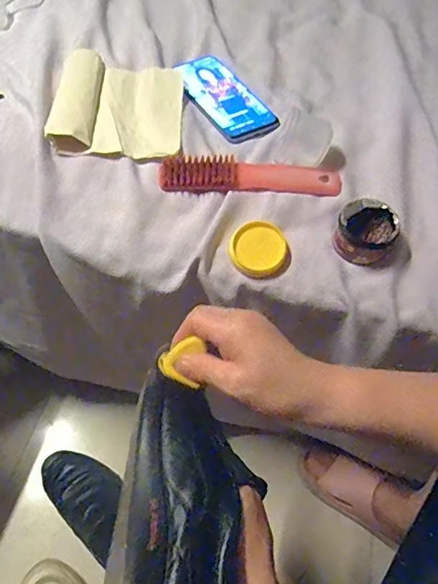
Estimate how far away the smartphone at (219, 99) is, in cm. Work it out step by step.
Edges: (186, 62), (261, 136)
True span across the view ≈ 13.3 cm
Apparent span = √((261 − 186)² + (136 − 62)²) = 105 px
Focal length ≈ 450 px
Distance = focal length × true span ÷ apparent span = 450 × 13.3 ÷ 105 = 57.0 cm
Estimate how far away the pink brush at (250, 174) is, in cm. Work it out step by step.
Edges: (158, 172), (340, 178)
True span across the view ≈ 19.6 cm
Apparent span = √((340 − 158)² + (178 − 172)²) = 182 px
Distance = focal length × true span ÷ apparent span = 450 × 19.6 ÷ 182 = 48.5 cm
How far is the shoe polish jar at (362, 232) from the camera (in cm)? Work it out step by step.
Edges: (366, 198), (366, 266)
True span across the view ≈ 6.7 cm
Apparent span = 266 − 198 = 68 px
Distance = focal length × true span ÷ apparent span = 450 × 6.7 ÷ 68 = 44.3 cm
